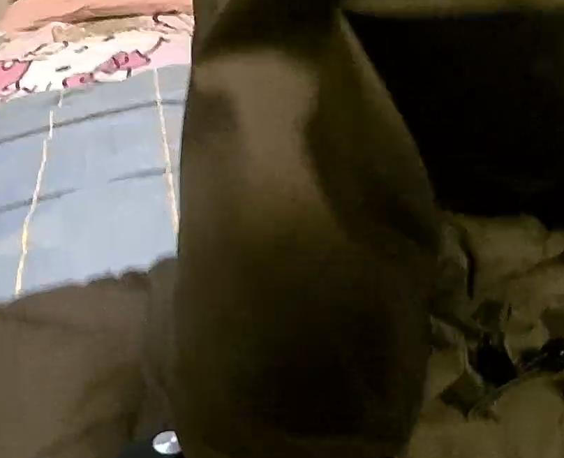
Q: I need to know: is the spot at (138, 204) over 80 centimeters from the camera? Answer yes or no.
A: no
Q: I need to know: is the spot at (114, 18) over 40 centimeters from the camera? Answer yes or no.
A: yes
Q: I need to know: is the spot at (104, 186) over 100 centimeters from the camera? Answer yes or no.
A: no
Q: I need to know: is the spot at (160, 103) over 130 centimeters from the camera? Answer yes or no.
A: no
